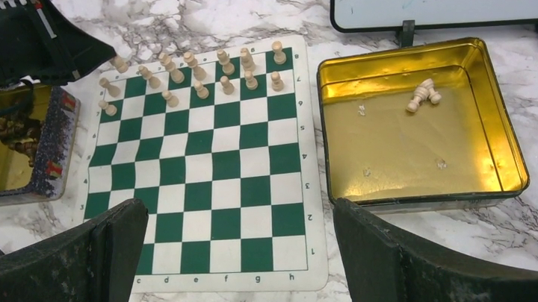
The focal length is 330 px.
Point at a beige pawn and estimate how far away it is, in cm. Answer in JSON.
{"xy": [112, 89], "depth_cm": 49.1}
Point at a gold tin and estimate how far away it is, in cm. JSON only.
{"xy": [429, 159], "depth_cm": 35.1}
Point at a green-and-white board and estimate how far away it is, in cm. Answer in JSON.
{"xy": [211, 156], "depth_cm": 41.9}
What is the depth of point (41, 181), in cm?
42.8
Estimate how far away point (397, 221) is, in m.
0.34
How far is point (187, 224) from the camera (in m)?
0.40
